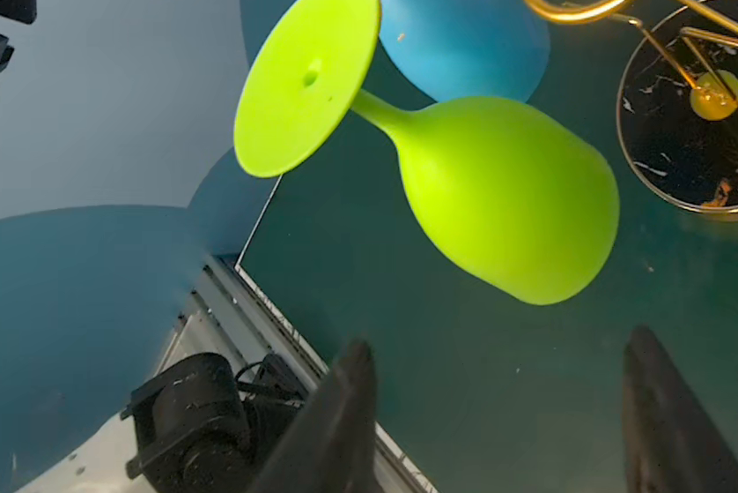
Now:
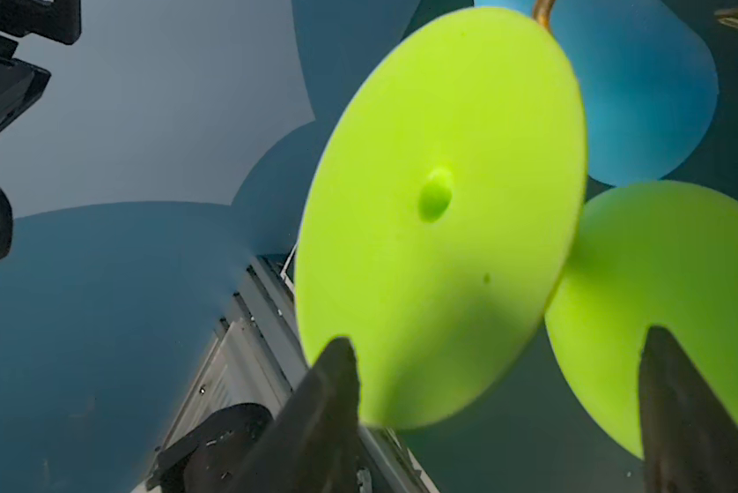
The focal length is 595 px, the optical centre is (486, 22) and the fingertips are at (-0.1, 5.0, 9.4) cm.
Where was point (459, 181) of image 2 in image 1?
[323, 64]
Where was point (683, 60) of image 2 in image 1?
[519, 27]
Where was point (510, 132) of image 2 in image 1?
[344, 32]
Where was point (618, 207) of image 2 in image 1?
[444, 106]
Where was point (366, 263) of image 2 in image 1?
[275, 117]
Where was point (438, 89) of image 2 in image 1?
[311, 21]
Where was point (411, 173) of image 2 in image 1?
[299, 67]
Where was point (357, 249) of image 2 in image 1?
[268, 112]
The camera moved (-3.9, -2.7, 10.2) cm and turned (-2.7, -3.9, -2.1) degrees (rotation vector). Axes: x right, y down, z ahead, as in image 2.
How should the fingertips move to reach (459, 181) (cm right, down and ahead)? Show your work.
Match in image 1: (323, 64)
Lens distortion: small
With the camera's turn undone = (323, 64) rotated by (2.7, 3.9, 2.1) degrees = (365, 30)
Parallax in y = 30 - 181 = -151 px
Pixels from centre = 30 - 22 = 8 px
Depth = (focal length × move down - pixels from centre × move ahead) / parallax = (595 × (-2.7) - 8 × 10.2) / (-151) = (-1606.5 - 81.6) / (-151) = -1688.1 / (-151) = 11.2 cm
Right of the camera ≈ -0.5 cm
Down from the camera ≈ 2.8 cm
Offset = (right, down, depth) - fingertips = (-0.5, 2.8, 11.2) - (-0.1, 5.0, 9.4) = (-0.4, -2.2, 1.8) cm
Between the fingers? no
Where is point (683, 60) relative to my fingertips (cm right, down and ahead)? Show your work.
Match in image 1: (519, 27)
Lens distortion: small
With the camera's turn undone = (519, 27) rotated by (2.7, 3.9, 2.1) degrees = (560, 1)
Parallax in x = 560 - 683 = -123 px
Pixels from centre = 560 - 486 = 74 px
Depth = (focal length × move right - pixels from centre × move ahead) / parallax = (595 × (-3.9) - 74 × 10.2) / (-123) = (-2320.5 - 754.8) / (-123) = -3075.3 / (-123) = 25.0 cm
Right of the camera = (x - centre x) × depth / focal length = (683 - 486) × 25.0 / 595 = 8.3 cm
Down from the camera = (y - centre y) × depth / focal length = (60 - 22) × 25.0 / 595 = 1.6 cm
Offset = (right, down, depth) - fingertips = (8.3, 1.6, 25.0) - (-0.1, 5.0, 9.4) = (8.4, -3.4, 15.6) cm
Between the fingers? no
